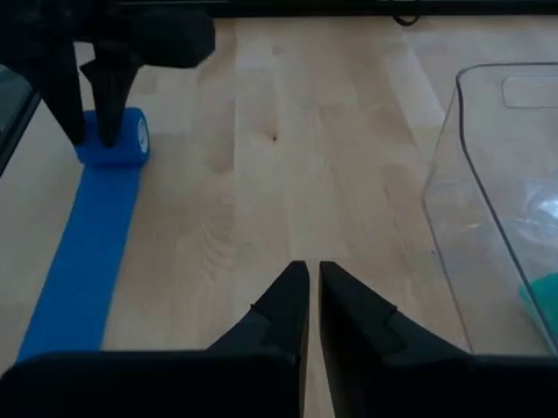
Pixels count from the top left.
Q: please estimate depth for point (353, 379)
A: 7.1 centimeters
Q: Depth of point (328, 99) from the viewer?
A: 39.8 centimeters
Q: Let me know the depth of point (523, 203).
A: 31.6 centimeters
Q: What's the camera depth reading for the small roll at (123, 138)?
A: 30.0 centimeters
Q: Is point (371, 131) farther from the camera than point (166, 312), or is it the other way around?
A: point (371, 131)
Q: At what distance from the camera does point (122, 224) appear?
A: 29.5 centimeters
